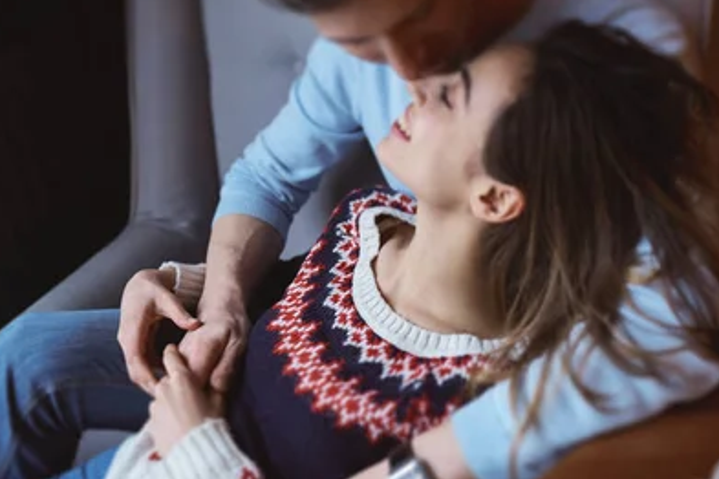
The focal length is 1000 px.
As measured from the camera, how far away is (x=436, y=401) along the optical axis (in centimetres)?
86

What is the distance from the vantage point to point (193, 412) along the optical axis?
3.03ft

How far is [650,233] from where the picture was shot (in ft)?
2.62

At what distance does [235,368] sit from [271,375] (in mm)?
65

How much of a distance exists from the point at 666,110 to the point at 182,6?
76 centimetres

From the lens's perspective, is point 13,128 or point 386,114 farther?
point 13,128

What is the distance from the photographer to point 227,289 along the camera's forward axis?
1.05 meters

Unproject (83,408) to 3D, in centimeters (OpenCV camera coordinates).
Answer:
(-29, 18, 109)

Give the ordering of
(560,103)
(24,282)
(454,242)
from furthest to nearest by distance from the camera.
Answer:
(24,282) → (454,242) → (560,103)

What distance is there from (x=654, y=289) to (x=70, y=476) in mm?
586

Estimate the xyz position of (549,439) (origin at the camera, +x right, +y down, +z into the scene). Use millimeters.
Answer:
(148, 156, 774)

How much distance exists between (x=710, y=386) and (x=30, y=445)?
690 millimetres

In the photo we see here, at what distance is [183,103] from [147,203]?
0.14 metres

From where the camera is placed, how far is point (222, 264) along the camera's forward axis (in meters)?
1.08

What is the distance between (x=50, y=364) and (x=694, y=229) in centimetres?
66

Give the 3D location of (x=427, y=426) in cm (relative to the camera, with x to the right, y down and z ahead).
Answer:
(6, 16, 86)

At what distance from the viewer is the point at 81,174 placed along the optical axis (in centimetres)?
143

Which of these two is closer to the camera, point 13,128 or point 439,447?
point 439,447

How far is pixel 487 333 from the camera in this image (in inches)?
36.1

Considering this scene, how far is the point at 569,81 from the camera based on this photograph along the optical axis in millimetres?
764

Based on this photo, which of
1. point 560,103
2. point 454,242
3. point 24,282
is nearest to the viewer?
point 560,103

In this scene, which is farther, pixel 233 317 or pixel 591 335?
pixel 233 317

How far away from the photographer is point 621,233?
2.67 ft
